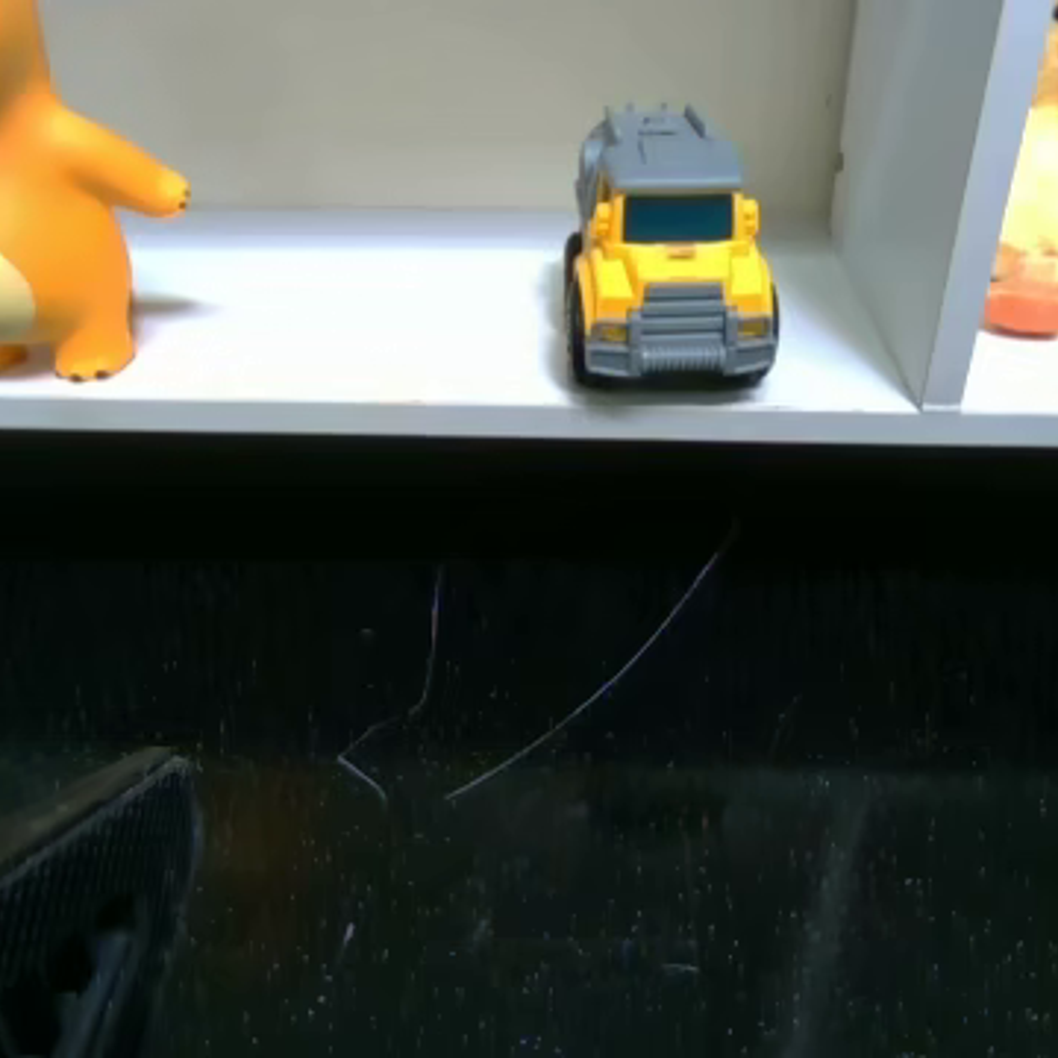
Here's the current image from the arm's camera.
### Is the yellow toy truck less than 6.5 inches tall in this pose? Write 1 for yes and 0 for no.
1

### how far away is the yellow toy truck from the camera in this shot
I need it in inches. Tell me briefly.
Looks like 10.4 inches.

